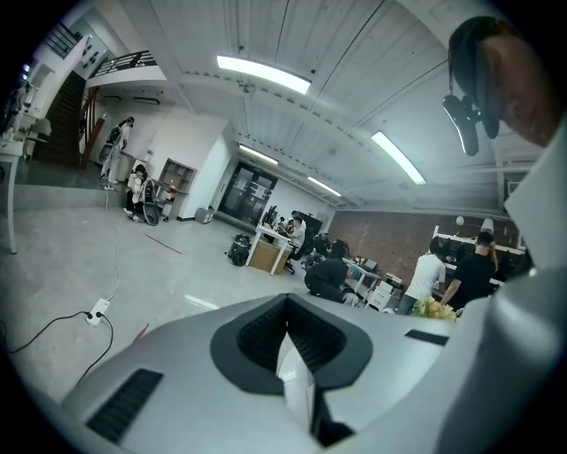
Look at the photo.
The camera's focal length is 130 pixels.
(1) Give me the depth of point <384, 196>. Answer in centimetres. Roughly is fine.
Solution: 323 cm
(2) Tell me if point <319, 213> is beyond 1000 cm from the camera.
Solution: No
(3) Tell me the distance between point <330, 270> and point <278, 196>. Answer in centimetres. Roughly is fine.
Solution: 327 cm
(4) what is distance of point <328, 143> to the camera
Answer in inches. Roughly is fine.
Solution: 96 in
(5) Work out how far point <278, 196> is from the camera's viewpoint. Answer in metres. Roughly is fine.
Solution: 4.44 m
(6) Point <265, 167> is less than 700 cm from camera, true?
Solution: Yes
